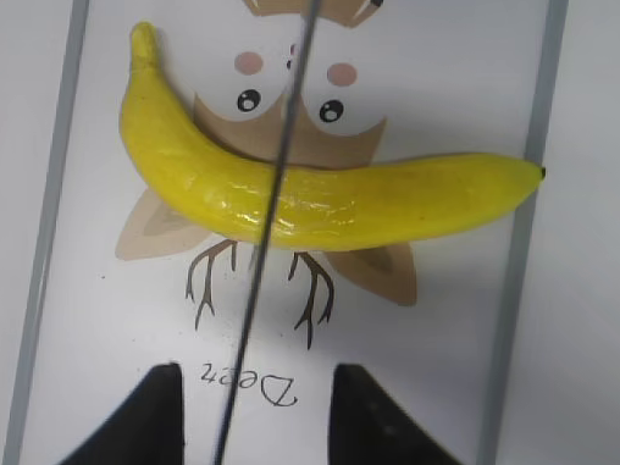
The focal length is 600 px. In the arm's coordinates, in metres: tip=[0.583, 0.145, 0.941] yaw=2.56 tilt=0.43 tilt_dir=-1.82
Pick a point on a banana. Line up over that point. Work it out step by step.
Banana: at (376, 205)
Going straight down, the gripper lands at: (301, 337)
Offset right in the picture ≈ 0.032 m
Offset up in the picture ≈ 0.056 m
Picture right, in the arm's axes = (cos(yaw), sin(yaw)) = (cos(2.56), sin(2.56)) = (-0.836, 0.549)
Picture up, in the arm's axes = (-sin(yaw), cos(yaw)) = (-0.549, -0.836)
Move = offset right × picture right + offset up × picture up = 0.032 × (-0.836, 0.549) + 0.056 × (-0.549, -0.836) = (-0.057, -0.029) m
Goal = tip + move = (0.583, 0.145) + (-0.057, -0.029) = (0.526, 0.116) m
Length of the move = √((-0.057)² + (-0.029)²) = 0.064 m
Lined up already (within 0.02 m)? 0.064 ≥ 0.02, so no
